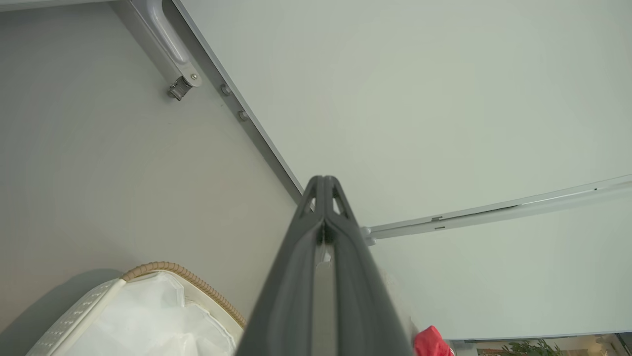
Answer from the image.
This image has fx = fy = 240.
1. Is it the case that point x=423, y=289 lies farther from the camera than point x=451, y=15? (yes/no)
yes
2. At what distance from the camera does point x=202, y=90 appear? No need to be exact. Say it as you would aloud.
twenty-six inches
3. Find out if point x=101, y=143 is farther than 30 inches from the camera
(yes/no)
no
4. For this image, determine the depth of point x=304, y=160. No need to be exact. Say it as you would aloud.
thirty-one inches
5. How much distance separates the camera from point x=244, y=130? No need to be exact. Say it as you would aloud.
thirty-one inches
6. Point x=101, y=143 and point x=149, y=207: distance? No need to be exact. Say it as you would aloud.
six inches
7. 35 inches: is point x=149, y=207 farther than that from the camera? (yes/no)
no
